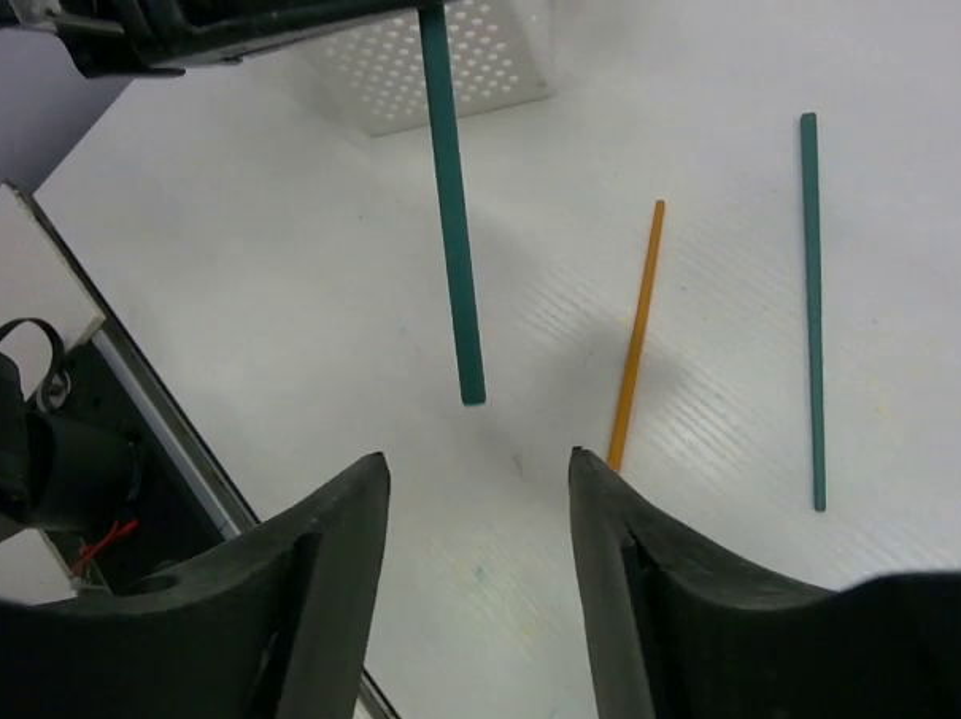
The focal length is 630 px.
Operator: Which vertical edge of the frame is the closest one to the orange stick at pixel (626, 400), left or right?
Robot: Right.
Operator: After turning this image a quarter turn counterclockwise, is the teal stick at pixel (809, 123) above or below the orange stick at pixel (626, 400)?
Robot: Above.
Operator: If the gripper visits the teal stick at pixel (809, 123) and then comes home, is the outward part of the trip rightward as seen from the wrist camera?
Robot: Yes.
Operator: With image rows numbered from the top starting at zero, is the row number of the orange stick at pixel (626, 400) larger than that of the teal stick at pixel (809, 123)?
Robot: Yes.
